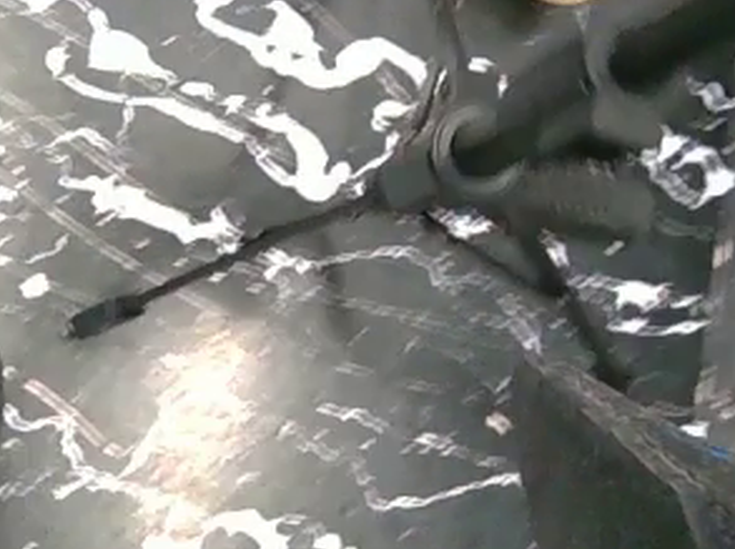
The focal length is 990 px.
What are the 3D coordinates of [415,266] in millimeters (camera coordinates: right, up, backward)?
(16, 3, -347)

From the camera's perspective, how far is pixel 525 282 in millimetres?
368

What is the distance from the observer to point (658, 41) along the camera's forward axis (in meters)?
0.146

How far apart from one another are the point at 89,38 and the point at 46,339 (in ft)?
0.317

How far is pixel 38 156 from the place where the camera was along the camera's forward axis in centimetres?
29.1

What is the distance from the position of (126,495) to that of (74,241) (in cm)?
7.8

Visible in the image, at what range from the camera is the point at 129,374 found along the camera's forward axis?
0.294 metres

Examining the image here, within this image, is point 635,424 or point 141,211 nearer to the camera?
point 635,424

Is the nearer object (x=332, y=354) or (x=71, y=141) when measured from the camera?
(x=71, y=141)

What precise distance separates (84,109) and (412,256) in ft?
0.403

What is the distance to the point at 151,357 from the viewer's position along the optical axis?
29.8 cm

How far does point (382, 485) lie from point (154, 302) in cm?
9.7

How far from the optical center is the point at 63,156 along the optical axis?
0.966 ft

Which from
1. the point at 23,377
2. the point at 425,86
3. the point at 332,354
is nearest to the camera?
the point at 23,377

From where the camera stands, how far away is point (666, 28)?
0.144 meters

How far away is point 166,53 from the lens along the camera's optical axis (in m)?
0.316

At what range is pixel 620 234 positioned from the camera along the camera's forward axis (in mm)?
168

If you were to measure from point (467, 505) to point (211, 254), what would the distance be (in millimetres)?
123

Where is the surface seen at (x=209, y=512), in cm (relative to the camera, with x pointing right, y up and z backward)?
(-4.9, -7.3, -29.9)

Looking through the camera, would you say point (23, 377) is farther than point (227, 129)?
No

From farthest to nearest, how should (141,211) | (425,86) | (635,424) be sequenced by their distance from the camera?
(425,86)
(141,211)
(635,424)

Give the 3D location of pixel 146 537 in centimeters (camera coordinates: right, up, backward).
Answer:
(-6.6, -7.9, -28.9)

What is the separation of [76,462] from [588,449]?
0.660 feet
